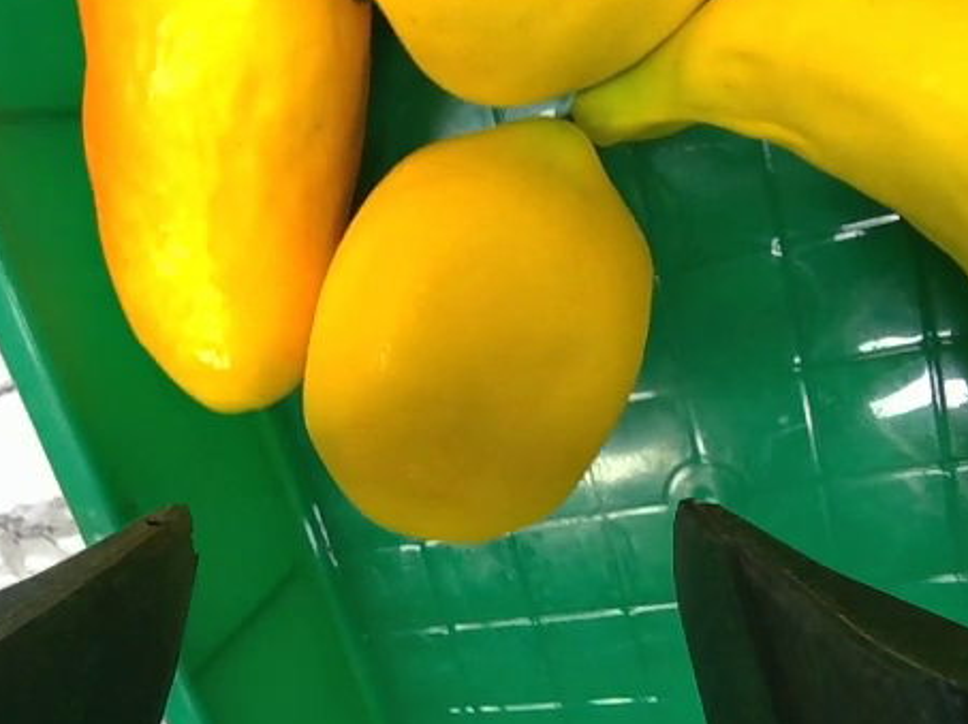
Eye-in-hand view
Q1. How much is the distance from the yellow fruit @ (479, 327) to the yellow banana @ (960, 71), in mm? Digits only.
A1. 74

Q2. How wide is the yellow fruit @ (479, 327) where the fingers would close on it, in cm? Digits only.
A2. 5.8

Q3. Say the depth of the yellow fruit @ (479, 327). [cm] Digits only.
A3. 13.7

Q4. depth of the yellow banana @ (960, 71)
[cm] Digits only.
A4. 10.3

